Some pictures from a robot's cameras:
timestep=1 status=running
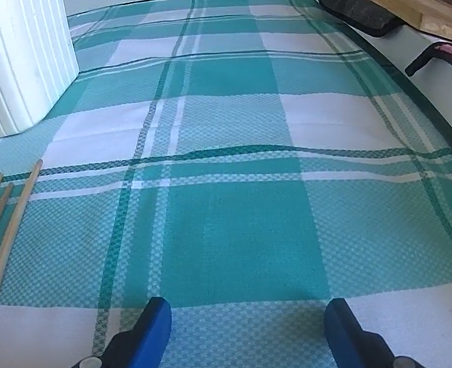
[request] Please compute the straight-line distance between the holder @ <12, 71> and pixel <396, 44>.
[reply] 13.5 inches
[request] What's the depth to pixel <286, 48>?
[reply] 12.7 inches
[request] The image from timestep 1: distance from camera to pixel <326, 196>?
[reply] 6.3 inches
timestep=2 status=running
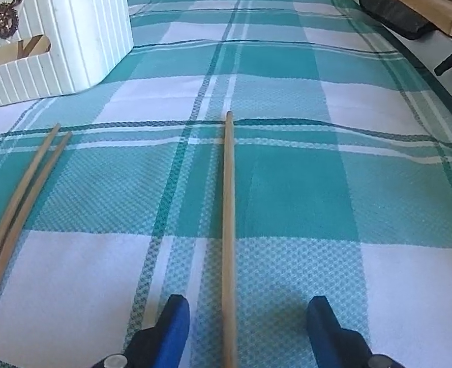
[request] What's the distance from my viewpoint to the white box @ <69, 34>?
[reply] 8.9 inches
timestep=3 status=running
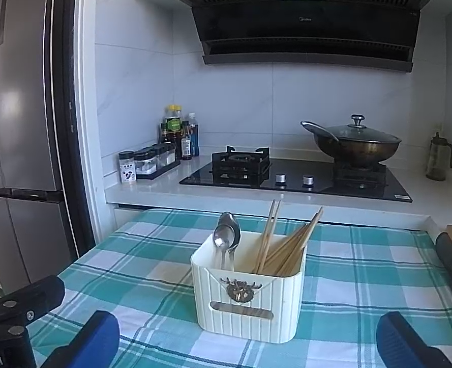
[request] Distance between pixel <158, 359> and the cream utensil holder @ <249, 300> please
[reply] 6.5 inches
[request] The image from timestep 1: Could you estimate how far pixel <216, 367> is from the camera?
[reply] 4.0 inches
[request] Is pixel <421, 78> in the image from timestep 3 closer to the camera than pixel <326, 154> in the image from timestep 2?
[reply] no
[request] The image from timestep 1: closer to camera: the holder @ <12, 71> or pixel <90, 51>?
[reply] the holder @ <12, 71>
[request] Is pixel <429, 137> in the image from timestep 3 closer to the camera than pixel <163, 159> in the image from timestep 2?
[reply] no
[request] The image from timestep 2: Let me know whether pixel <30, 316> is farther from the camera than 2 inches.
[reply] yes
